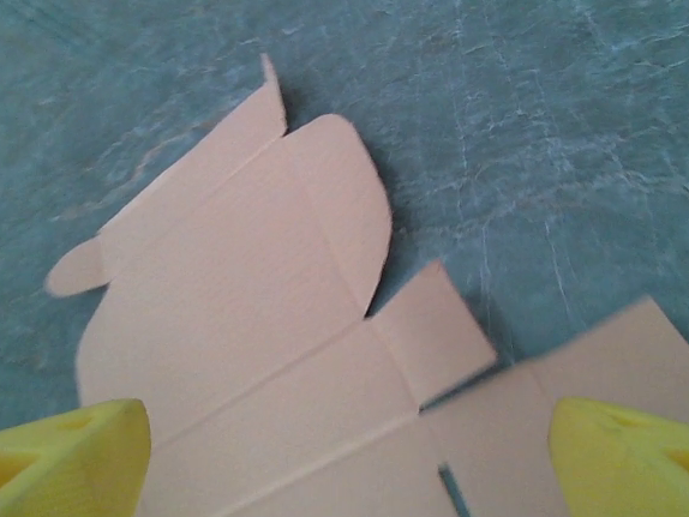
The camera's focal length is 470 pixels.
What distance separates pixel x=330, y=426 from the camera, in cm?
18.4
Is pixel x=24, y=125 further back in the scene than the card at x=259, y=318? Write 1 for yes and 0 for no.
1
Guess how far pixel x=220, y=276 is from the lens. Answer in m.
0.234
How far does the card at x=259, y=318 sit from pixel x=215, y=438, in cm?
5.7
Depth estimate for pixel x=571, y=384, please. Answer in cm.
14.4
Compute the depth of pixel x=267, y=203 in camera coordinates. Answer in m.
0.227
